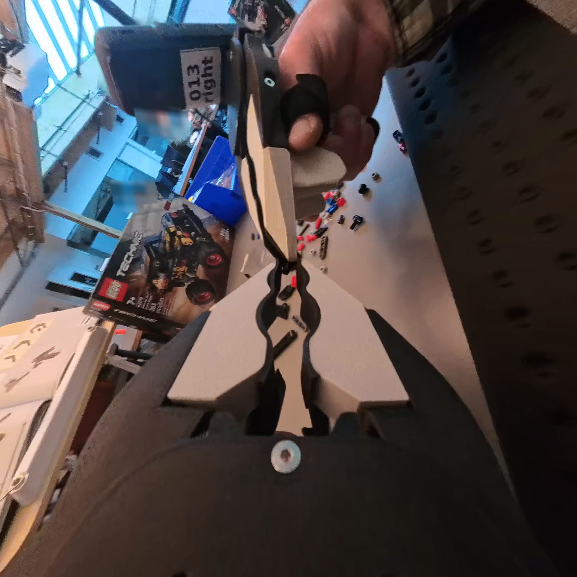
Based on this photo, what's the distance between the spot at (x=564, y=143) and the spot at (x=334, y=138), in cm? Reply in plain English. Somewhere around 12.6 cm.
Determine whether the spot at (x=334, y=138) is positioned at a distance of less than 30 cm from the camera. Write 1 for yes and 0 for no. 1
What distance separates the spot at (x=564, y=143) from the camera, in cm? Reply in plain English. Approximately 12.4 cm.
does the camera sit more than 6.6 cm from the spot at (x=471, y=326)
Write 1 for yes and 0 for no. 1
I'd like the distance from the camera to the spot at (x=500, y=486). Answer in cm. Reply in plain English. The depth is 4.8 cm.
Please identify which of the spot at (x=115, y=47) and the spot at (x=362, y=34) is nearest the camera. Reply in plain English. The spot at (x=115, y=47) is in front.
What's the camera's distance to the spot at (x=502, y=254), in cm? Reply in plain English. Looks like 12.9 cm.
